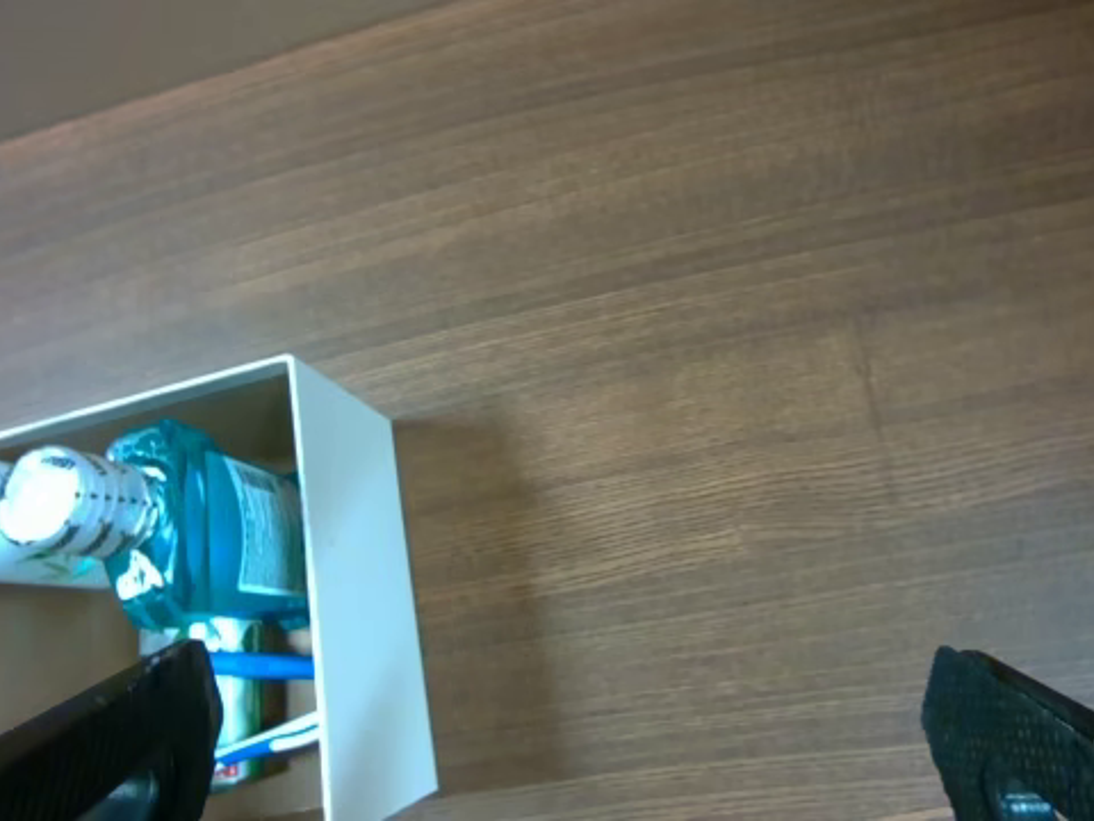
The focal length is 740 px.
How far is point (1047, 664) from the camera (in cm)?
31.9
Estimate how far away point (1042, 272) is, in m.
0.37
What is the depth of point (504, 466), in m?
0.39
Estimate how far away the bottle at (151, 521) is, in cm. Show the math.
Real size ~ 7.1 cm
Opposite edges: (150, 427), (153, 628)
Size in the image = sqrt((153 - 150)**2 + (628 - 427)**2) = 201 px
Depth = focal length * real size / size in the image = 740 * 7.1 / 201 = 26.1 cm
